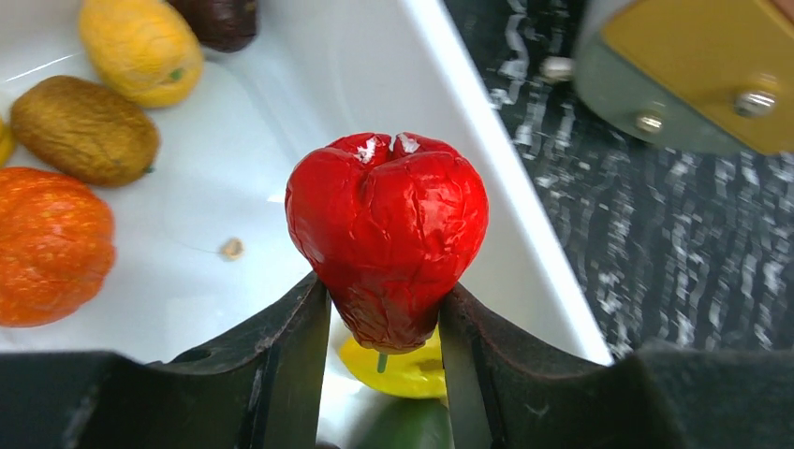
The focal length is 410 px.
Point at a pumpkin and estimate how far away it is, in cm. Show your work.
Location: (56, 219)
Edge pixels: (58, 173), (58, 319)
Apparent size = 319 - 173 = 146 px
Real size ~ 7.3 cm
Distance from the camera = focal length * real size / apparent size = 410 * 7.3 / 146 = 20.5 cm
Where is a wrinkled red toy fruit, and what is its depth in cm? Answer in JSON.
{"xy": [387, 206], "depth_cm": 9.8}
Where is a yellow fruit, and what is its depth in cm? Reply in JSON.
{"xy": [139, 39], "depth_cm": 20.7}
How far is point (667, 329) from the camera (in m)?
0.450
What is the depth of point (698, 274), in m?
0.472
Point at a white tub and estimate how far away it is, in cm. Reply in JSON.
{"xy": [354, 65], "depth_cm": 22.8}
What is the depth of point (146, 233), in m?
0.256
